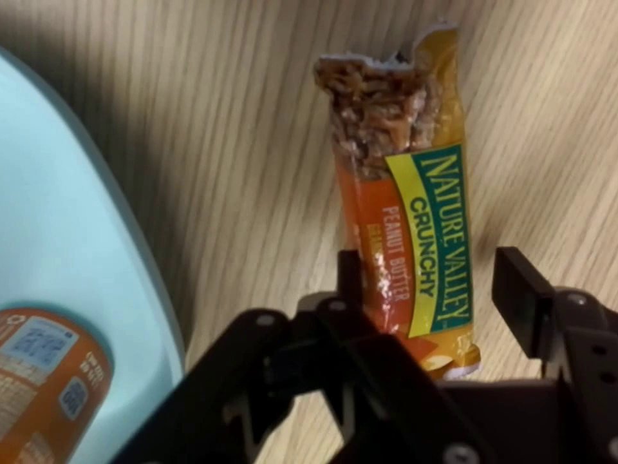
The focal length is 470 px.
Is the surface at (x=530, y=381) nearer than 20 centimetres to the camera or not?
yes

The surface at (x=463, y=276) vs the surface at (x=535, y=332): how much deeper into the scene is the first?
3.3 centimetres

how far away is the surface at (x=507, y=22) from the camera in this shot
14.9 centimetres

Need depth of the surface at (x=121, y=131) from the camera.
16.9 centimetres

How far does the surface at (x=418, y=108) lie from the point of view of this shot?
14.0 centimetres

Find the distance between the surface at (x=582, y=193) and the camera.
17.0 centimetres

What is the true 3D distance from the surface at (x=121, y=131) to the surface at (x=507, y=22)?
13.6 centimetres

